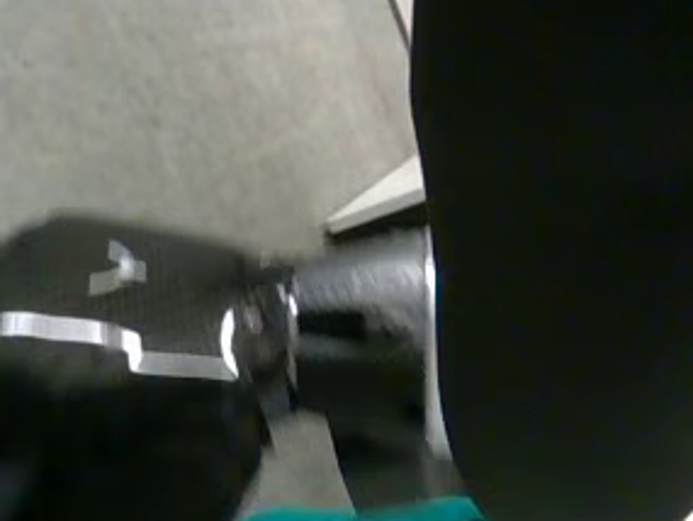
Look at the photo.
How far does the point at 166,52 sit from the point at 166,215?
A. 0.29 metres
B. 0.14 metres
A.
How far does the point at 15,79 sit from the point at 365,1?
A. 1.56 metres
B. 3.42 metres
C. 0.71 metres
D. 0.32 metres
A.
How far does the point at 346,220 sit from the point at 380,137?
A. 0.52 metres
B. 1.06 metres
A.
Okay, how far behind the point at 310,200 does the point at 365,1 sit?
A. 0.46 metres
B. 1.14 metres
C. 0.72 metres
C.
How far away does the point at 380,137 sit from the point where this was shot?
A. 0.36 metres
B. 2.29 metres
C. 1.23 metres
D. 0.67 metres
B.
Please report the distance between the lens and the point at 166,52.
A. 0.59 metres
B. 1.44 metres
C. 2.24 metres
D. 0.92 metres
B.
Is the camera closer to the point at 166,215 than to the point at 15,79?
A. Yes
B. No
B.
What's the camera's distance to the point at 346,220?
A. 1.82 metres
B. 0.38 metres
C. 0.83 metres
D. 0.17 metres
A.
